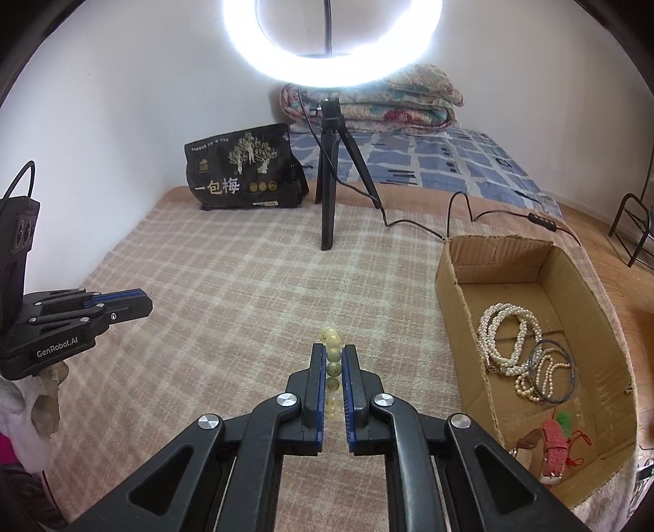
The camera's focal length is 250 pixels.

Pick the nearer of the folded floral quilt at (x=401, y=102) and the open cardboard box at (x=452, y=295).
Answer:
The open cardboard box
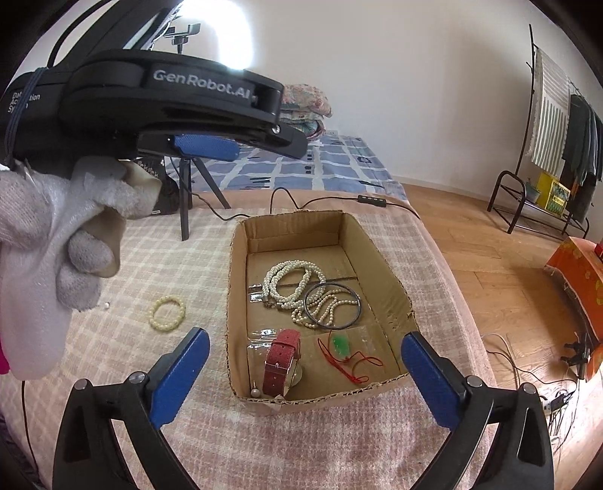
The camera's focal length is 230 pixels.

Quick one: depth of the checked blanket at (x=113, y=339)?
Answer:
Roughly 22.3 cm
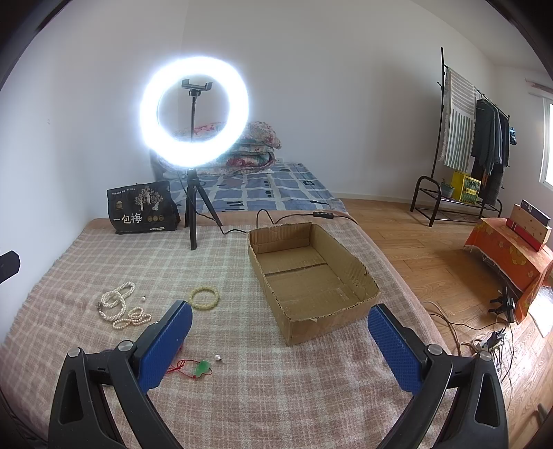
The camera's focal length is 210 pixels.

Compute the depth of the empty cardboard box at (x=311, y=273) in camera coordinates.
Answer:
Roughly 43.4 cm
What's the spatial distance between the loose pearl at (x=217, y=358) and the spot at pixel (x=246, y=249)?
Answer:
Roughly 29.3 cm
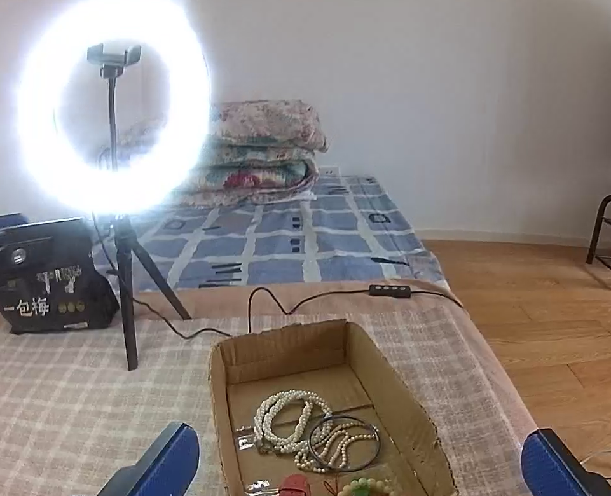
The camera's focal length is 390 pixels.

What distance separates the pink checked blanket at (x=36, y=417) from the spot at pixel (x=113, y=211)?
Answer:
Roughly 28.5 cm
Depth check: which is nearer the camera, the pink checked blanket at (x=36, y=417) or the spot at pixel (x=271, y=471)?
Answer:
The spot at pixel (x=271, y=471)
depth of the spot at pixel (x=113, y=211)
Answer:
Roughly 47.8 cm
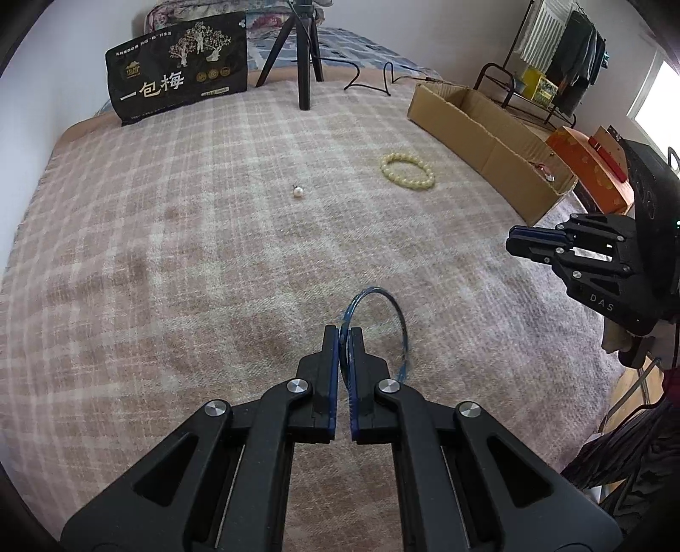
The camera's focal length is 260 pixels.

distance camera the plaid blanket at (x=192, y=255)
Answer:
Roughly 17.8 cm
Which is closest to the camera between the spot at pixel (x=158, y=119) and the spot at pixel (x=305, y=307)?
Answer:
The spot at pixel (x=305, y=307)
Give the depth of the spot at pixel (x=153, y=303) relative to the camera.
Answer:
Roughly 15.2 cm
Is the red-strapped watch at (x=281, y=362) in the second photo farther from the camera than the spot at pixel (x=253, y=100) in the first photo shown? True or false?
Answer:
False
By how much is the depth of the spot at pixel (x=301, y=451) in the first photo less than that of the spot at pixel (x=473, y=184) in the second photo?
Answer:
141.6 cm
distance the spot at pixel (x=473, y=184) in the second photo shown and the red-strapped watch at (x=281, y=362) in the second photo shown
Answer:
Roughly 207.3 cm
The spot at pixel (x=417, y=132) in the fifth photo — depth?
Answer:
Roughly 33.2 cm
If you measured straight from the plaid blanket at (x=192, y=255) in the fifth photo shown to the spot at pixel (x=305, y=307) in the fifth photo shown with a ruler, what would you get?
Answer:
Roughly 9.8 cm
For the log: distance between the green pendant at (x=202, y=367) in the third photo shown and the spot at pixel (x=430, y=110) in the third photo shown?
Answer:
Roughly 250.7 cm
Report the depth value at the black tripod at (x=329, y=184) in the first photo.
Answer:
Roughly 31.1 cm
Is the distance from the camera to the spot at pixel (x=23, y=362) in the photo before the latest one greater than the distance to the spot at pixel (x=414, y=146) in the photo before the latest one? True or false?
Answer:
False
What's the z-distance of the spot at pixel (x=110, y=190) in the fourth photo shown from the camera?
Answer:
Roughly 45.3 cm
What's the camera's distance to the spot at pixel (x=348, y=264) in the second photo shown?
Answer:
Roughly 34.0 cm
